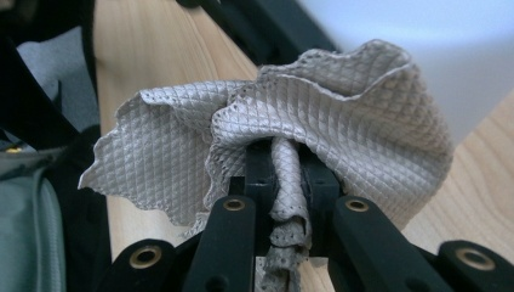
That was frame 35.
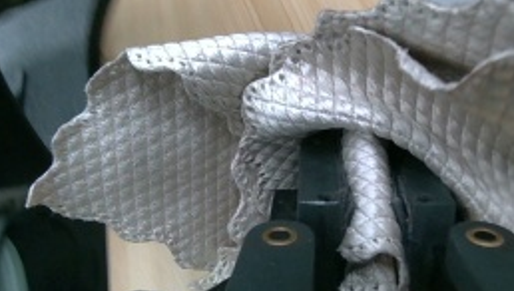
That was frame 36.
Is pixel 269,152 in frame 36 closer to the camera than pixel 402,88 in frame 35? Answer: No.
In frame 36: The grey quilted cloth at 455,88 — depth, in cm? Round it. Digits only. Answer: 7
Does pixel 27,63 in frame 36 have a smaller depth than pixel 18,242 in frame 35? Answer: No.
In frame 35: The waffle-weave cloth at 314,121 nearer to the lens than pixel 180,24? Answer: Yes.
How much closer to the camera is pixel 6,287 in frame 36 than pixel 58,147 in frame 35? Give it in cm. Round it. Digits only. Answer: 10
